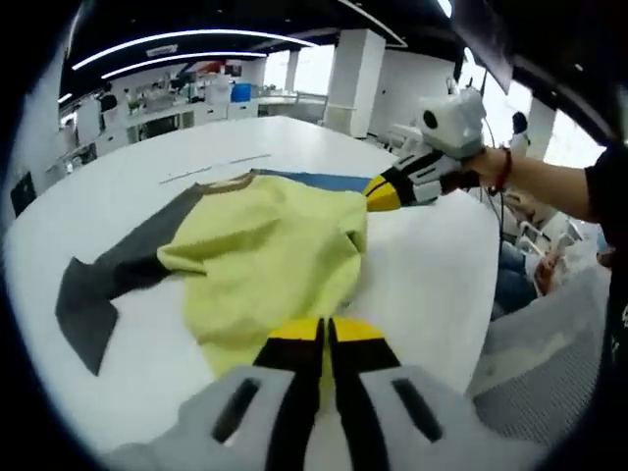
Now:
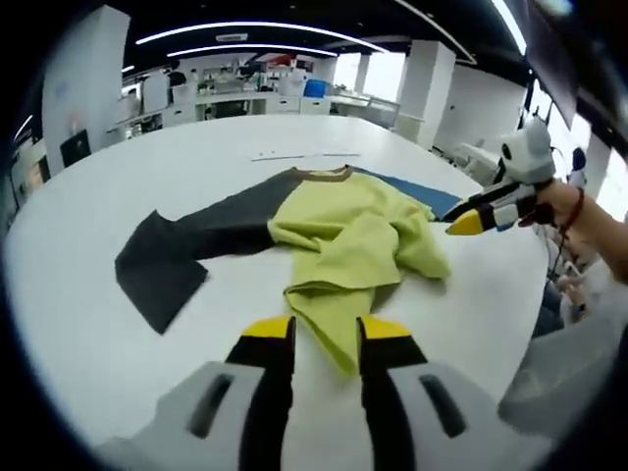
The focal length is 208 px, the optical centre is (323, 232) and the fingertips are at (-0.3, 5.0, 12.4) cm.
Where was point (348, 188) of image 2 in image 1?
[247, 196]
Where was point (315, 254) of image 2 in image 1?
[203, 277]
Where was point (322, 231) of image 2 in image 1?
[209, 250]
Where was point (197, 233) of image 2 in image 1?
[106, 272]
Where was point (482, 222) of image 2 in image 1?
[400, 198]
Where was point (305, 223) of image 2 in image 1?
[194, 244]
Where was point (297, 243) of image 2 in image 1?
[186, 268]
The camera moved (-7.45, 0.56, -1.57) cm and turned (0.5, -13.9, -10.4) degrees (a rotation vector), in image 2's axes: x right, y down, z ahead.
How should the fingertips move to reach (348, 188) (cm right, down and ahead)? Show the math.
Same point in image 1: (247, 196)
Lens distortion: too large to triangulate
Depth by eye ≈ 35.7 cm
Right of the camera ≈ 4.5 cm
Down from the camera ≈ -7.7 cm
From the fingertips = (right, down, depth) − fingertips = (4.5, -7.7, 35.7) − (-0.3, 5.0, 12.4) = (4.8, -12.7, 23.3) cm
Would closing now pinch that exact spot? no
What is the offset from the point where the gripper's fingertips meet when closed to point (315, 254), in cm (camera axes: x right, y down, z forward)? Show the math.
Same point in image 1: (203, 277)
Lens distortion: too large to triangulate
Depth by eye ≈ 23.3 cm
Right of the camera = (x − centre x) × depth / focal length = (315 − 323) × 23.3 / 208 = -0.9 cm
Down from the camera = (y − centre y) × depth / focal length = (254 − 232) × 23.3 / 208 = 2.5 cm
From the fingertips = (right, down, depth) − fingertips = (-0.9, 2.5, 23.3) − (-0.3, 5.0, 12.4) = (-0.6, -2.5, 10.9) cm
Would closing now pinch that exact spot? no
